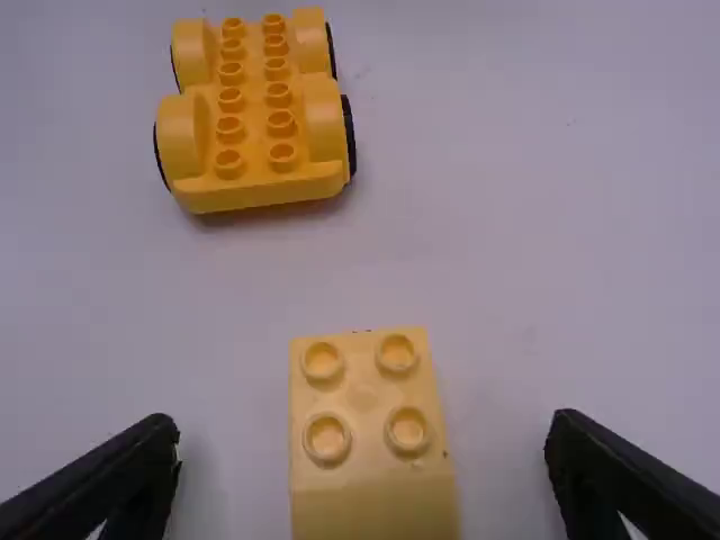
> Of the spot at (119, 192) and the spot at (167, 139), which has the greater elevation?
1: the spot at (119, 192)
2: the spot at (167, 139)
2
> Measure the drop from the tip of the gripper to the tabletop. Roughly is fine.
16 millimeters
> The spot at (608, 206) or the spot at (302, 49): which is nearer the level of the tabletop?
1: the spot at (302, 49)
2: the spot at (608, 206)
2
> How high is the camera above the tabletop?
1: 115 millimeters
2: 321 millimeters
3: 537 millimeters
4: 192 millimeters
1
